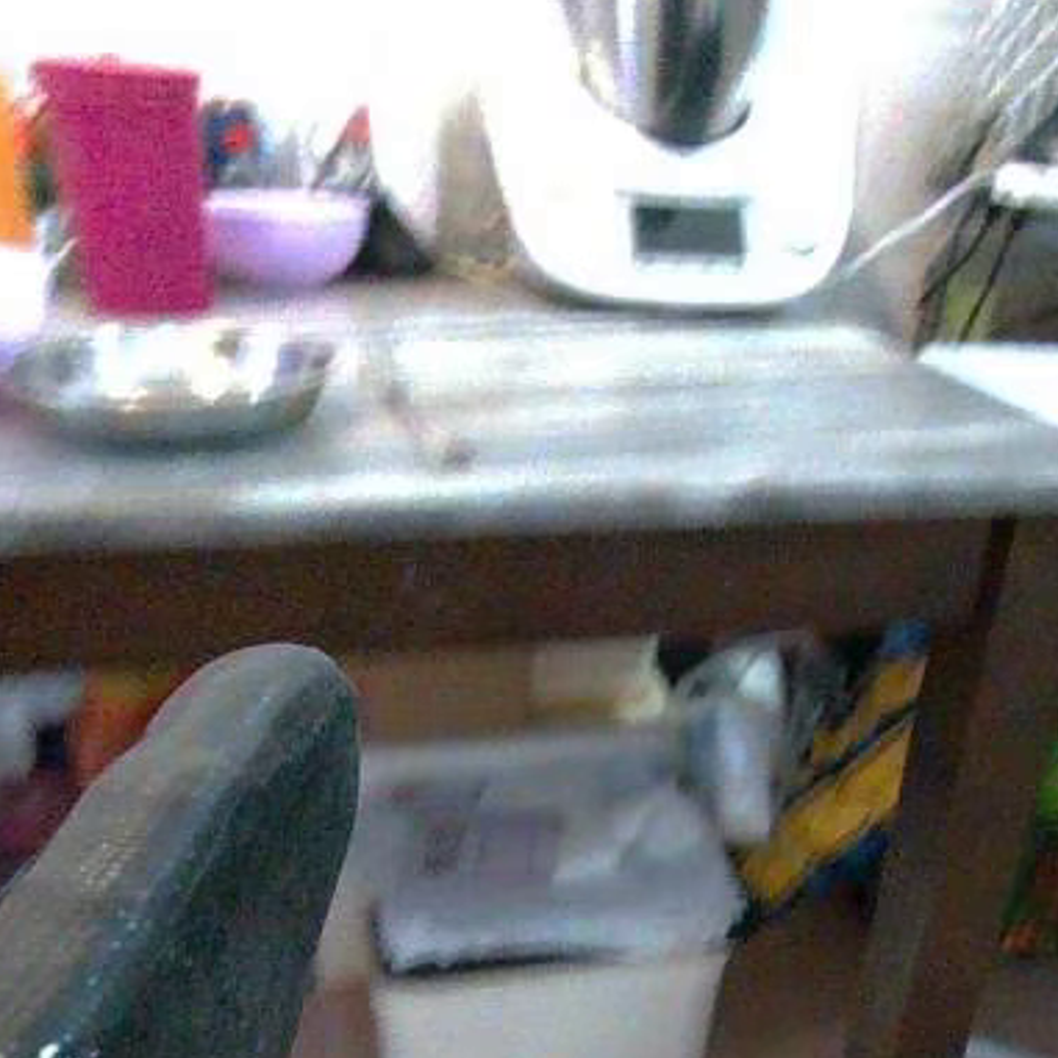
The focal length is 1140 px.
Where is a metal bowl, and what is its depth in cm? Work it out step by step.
Pixel: (170, 376)
Opposite edges: (6, 384), (323, 384)
Apparent span = 323 − 6 = 317 px
True span ≈ 14.0 cm
Distance from the camera = focal length × true span / apparent span = 1140 × 14.0 / 317 = 50.3 cm
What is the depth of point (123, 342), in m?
0.55
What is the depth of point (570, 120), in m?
0.85
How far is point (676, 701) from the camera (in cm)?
113.8
